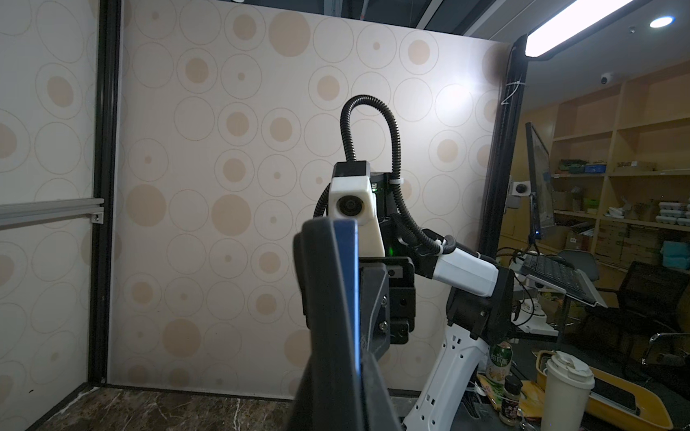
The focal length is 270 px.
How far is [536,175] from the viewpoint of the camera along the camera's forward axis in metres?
0.59

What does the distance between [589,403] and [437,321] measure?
0.70 m

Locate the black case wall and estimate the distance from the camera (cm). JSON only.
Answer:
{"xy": [323, 305], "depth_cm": 6.8}

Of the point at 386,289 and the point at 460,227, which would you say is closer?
the point at 386,289

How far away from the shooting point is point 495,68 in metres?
0.73

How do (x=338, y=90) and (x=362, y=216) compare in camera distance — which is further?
(x=338, y=90)

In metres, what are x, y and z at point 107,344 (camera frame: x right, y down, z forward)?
(-0.647, 0.329, 0.734)

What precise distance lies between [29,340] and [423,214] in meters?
0.94

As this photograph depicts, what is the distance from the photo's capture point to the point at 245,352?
2.520ft

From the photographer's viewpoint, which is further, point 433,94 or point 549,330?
point 549,330

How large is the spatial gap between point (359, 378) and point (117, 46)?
92.1 cm

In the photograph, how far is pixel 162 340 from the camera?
0.75 metres

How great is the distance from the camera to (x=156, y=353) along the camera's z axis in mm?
750

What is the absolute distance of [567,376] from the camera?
2.179 ft

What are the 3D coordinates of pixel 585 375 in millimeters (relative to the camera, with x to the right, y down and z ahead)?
(563, 349, 656)

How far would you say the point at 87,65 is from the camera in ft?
2.02

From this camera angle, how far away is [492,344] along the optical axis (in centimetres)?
48.8

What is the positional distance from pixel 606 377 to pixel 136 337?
1678 millimetres
